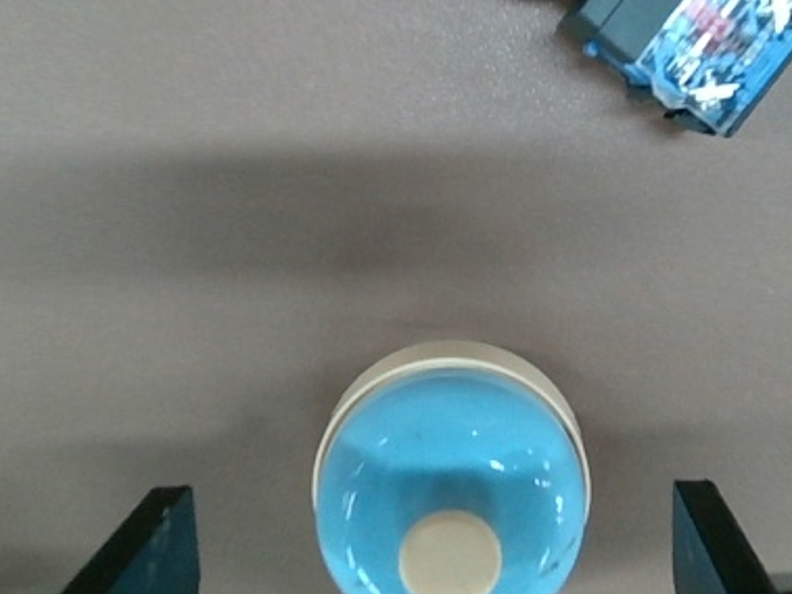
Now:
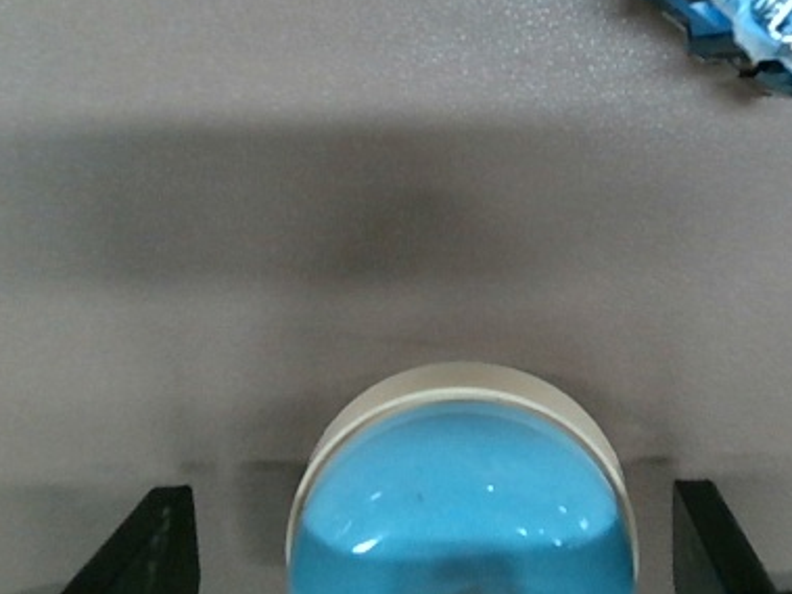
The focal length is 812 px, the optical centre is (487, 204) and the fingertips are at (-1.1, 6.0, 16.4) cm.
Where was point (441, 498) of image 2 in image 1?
[436, 440]
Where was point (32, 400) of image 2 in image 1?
[108, 372]
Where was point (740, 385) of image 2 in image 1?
[672, 358]
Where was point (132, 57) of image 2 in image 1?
[192, 100]
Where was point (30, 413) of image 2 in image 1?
[106, 382]
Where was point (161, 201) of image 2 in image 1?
[213, 213]
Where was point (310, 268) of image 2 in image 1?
[331, 266]
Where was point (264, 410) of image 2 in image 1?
[295, 378]
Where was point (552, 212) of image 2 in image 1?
[522, 221]
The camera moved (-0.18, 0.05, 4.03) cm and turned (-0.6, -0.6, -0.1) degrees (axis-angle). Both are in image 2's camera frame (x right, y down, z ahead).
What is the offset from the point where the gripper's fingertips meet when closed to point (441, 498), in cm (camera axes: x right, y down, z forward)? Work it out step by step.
In image 1: (436, 440)
Lens distortion: small
Corrected for the turn = (436, 440) rotated by (0.6, 0.6, 0.1) degrees = (444, 431)
Parallax in y = 431 - 498 = -67 px
Pixels from centre = 431 - 204 = 227 px
Depth = (focal length · move down - pixels from centre · move ahead) / parallax = (812 · 0.05 - 227 · 4.03) / (-67) = (40.6 - 914.81) / (-67) = -874.21 / (-67) = 13.0 cm
Right of the camera = (x - centre x) · depth / focal length = (441 - 487) · 13.0 / 812 = -0.7 cm
Down from the camera = (y - centre y) · depth / focal length = (498 - 204) · 13.0 / 812 = 4.7 cm
From the fingertips = (right, down, depth) - fingertips = (-0.7, 4.7, 13.0) - (-1.1, 6.0, 16.4) = (0.4, -1.3, -3.4) cm
Would the fingertips close on that exact spot? maybe
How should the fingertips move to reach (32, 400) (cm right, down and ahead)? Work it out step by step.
In image 1: (108, 372)
Lens distortion: small
Corrected for the turn = (108, 372) rotated by (0.6, 0.6, 0.1) degrees = (119, 362)
Parallax in x = 119 - 32 = 87 px
Pixels from centre = 119 - 487 = -368 px
Depth = (focal length · move right - pixels from centre · move ahead) / parallax = (812 · (-0.18) - (-368) · 4.03) / 87 = (-146.16 - (-1483.04)) / 87 = 1336.88 / 87 = 15.4 cm
Right of the camera = (x - centre x) · depth / focal length = (32 - 487) · 15.4 / 812 = -8.6 cm
Down from the camera = (y - centre y) · depth / focal length = (400 - 204) · 15.4 / 812 = 3.7 cm
From the fingertips = (right, down, depth) - fingertips = (-8.6, 3.7, 15.4) - (-1.1, 6.0, 16.4) = (-7.5, -2.3, -1.0) cm
Would the fingertips close on that exact spot? no
